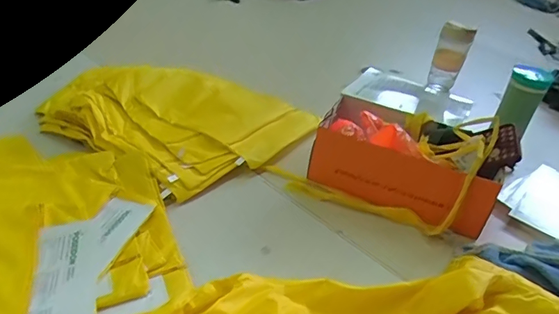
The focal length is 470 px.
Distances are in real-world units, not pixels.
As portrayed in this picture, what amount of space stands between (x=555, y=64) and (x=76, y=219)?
5.567 ft

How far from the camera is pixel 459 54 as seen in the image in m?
1.186

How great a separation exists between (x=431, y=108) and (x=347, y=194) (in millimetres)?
576

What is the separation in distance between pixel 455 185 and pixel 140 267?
1.590ft

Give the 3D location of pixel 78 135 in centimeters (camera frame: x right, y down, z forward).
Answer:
(-36.0, -3.8, 83.3)

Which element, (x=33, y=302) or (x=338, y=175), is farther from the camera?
(x=338, y=175)

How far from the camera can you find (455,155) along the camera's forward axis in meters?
0.784

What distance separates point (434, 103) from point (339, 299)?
0.806 metres

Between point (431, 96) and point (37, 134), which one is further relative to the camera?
point (431, 96)

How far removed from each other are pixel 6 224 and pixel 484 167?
2.372ft

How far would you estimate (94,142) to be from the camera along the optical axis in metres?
0.809

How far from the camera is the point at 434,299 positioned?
595 millimetres

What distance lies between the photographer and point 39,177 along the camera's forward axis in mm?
729

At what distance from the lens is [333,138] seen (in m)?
0.783

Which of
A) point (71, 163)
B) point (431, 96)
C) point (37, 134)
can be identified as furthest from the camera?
point (431, 96)

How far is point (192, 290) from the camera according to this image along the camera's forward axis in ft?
1.900

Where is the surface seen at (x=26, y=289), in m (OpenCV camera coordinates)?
(-0.300, 0.157, 0.552)

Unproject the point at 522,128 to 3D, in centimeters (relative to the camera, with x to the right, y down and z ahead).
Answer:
(58.3, -6.9, 111.8)

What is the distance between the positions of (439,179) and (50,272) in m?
0.575

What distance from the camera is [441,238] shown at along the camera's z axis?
765 millimetres

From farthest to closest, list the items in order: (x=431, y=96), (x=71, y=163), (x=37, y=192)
(x=431, y=96) → (x=71, y=163) → (x=37, y=192)

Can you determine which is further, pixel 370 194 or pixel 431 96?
pixel 431 96

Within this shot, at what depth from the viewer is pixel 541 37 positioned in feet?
6.029
